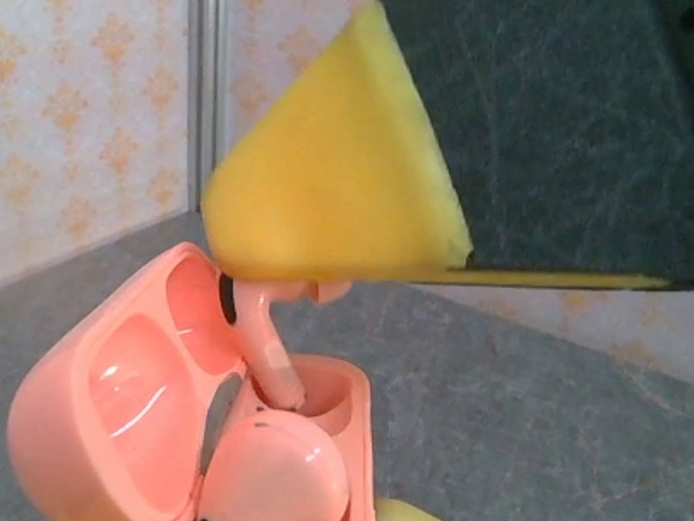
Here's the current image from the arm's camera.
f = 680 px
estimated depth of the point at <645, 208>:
8.3 cm.
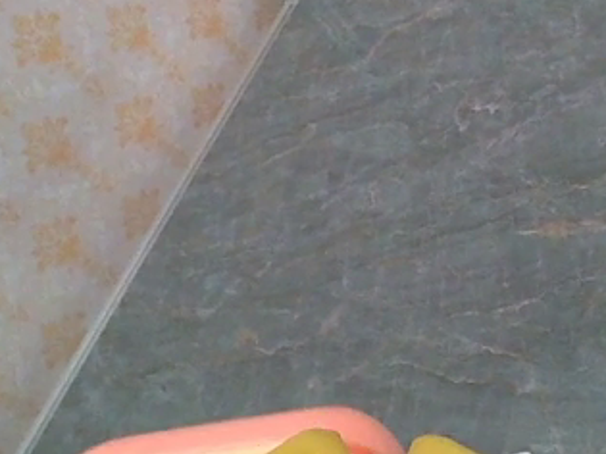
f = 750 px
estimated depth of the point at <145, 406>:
59.1 cm.
